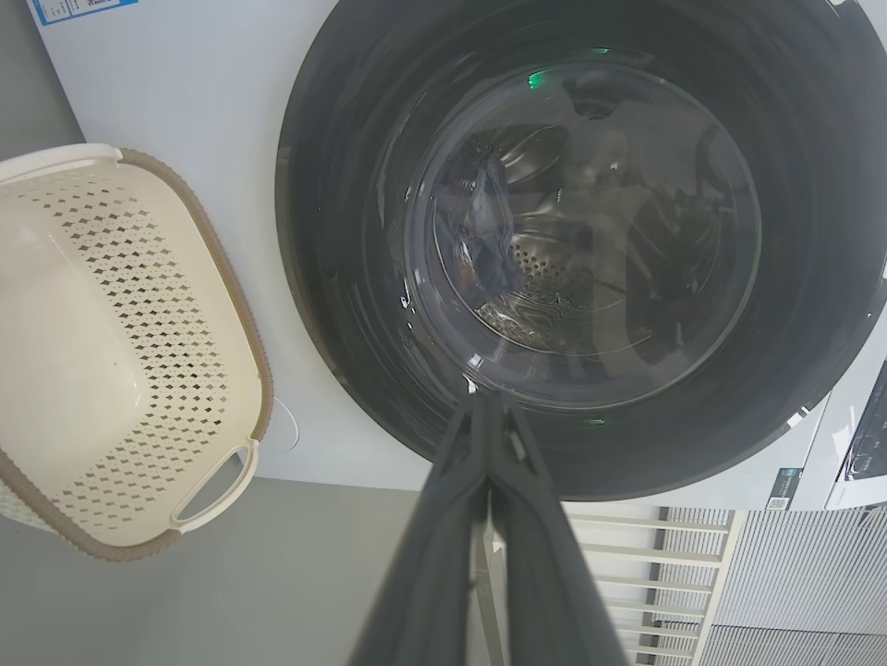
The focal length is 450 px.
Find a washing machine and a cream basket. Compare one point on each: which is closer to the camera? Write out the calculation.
Washing machine: pixel (642, 214), depth: about 36.9 cm
Cream basket: pixel (91, 377), depth: about 42.8 cm
Compare the depths: 36.9 < 42.8
Closer to the camera: washing machine
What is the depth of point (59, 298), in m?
0.401
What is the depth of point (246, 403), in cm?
46.8
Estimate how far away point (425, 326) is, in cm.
41.5
